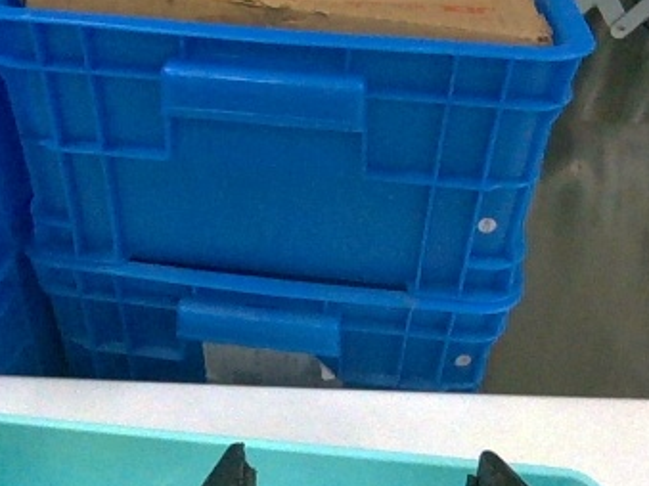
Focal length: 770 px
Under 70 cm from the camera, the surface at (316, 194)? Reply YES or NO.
YES
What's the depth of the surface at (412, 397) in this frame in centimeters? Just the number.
46.4
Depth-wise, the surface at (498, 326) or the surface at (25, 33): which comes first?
surface at (25, 33)
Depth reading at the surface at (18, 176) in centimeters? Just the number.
48.1
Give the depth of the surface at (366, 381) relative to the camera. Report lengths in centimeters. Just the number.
51.4
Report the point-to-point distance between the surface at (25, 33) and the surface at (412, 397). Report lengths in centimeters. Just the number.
29.7
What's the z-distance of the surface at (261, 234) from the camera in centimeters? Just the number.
45.8
